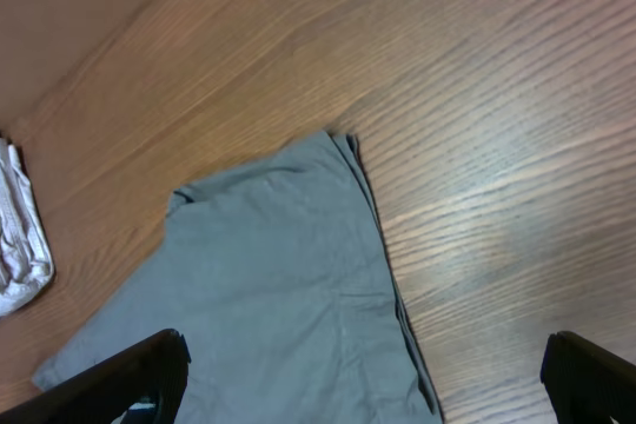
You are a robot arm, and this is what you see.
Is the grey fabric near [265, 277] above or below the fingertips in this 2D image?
above

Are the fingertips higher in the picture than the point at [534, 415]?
yes

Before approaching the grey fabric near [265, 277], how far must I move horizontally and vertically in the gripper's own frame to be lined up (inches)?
4.3 in left, 6.6 in down

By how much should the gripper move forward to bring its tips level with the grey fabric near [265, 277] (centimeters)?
27.4 cm

